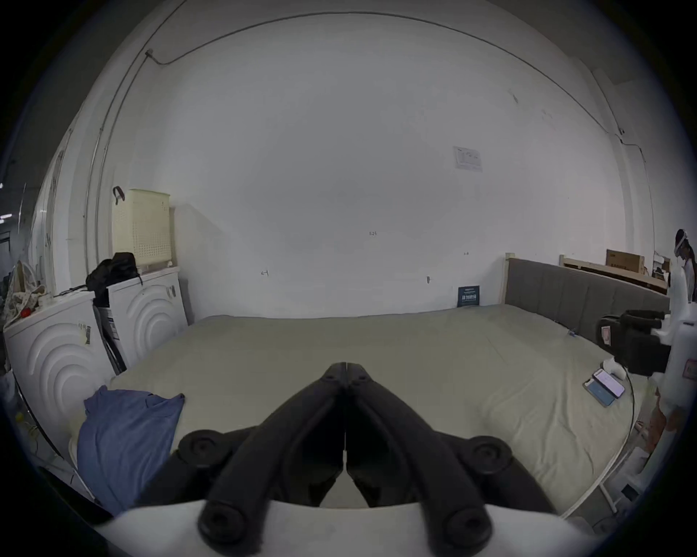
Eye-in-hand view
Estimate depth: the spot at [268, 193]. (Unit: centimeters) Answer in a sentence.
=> The depth is 106.8 cm.
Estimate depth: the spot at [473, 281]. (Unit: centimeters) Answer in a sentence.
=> The depth is 120.5 cm.
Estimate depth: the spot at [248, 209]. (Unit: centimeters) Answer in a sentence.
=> The depth is 107.9 cm.
